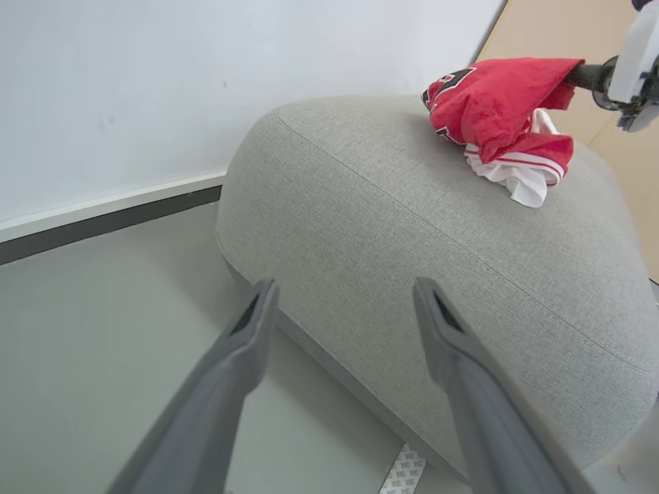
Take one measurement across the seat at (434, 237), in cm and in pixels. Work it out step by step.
Actual size: about 50.8 cm
Endpoints: (286, 104), (641, 423)
Size in pixels = sqrt((641 - 286)^2 + (423 - 104)^2) = 477 px
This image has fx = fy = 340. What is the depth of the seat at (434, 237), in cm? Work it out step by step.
Distance from the camera = focal length * actual size / size in pixels = 340 * 50.8 / 477 = 36.2 cm
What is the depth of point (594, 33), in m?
1.174
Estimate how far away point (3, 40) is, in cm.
33.4
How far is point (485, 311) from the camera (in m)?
0.319
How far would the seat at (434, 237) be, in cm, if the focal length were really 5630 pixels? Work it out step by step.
Distance from the camera = focal length * actual size / size in pixels = 5630 * 50.8 / 477 = 599.6 cm
